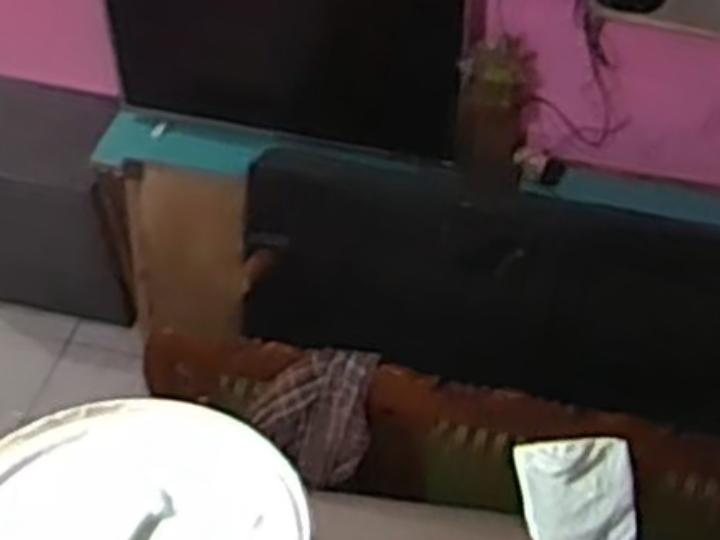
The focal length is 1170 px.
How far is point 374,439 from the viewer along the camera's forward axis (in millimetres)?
2787

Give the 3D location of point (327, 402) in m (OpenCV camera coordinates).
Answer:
(-0.075, 0.319, 2.780)

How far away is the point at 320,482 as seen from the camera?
2.858 metres

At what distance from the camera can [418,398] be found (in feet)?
8.961

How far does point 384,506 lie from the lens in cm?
283.0

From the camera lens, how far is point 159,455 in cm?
59.0

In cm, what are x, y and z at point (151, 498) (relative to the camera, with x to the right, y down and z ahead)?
(-10.2, 11.3, 57.4)

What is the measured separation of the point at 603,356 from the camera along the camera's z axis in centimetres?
263.1

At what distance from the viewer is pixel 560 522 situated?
1.663 feet

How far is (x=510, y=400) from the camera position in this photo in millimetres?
2693

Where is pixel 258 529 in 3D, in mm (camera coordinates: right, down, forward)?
(-48, 126, 560)

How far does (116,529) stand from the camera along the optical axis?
22.07 inches

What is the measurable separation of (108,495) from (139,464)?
0.073ft
